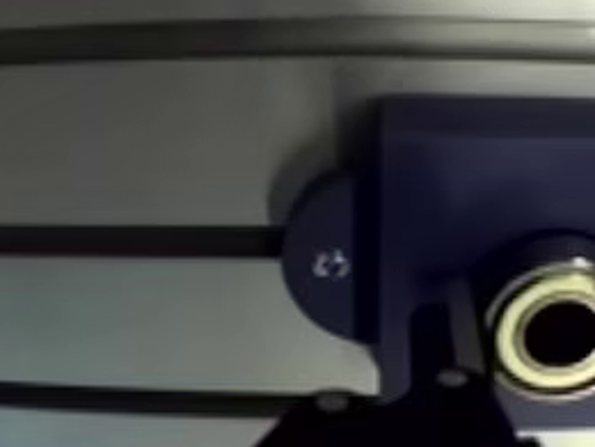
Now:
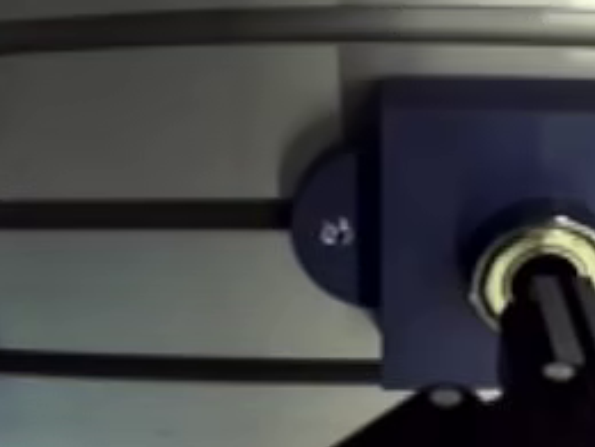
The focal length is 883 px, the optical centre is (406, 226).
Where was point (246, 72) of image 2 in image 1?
[234, 89]
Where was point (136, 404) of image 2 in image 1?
[119, 438]
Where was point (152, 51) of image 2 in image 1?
[132, 66]
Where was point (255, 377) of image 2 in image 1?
[245, 411]
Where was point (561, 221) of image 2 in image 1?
[580, 259]
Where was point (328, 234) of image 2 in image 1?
[322, 266]
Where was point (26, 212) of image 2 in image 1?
[0, 235]
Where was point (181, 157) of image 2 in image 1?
[165, 180]
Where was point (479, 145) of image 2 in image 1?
[490, 173]
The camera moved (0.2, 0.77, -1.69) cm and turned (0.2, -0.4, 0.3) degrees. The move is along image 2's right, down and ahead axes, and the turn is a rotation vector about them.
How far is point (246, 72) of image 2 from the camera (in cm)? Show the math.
Match in image 1: (234, 89)
Lens distortion: small
With the camera's turn undone = (234, 89) rotated by (-0.2, 0.4, -0.3) degrees = (240, 93)
Disparity in y = 93 - 72 = 21 px
Pixels from centre = 93 - 226 = -133 px
Depth = (focal length * move down - pixels from centre * move ahead) / disparity = (883 * 0.77 - (-133) * (-1.69)) / 21 = (679.91 - 224.77) / 21 = 455.14 / 21 = 21.7 cm
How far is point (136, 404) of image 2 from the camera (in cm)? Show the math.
Match in image 1: (119, 438)
Lens distortion: too large to triangulate
Depth by eye: about 25.4 cm
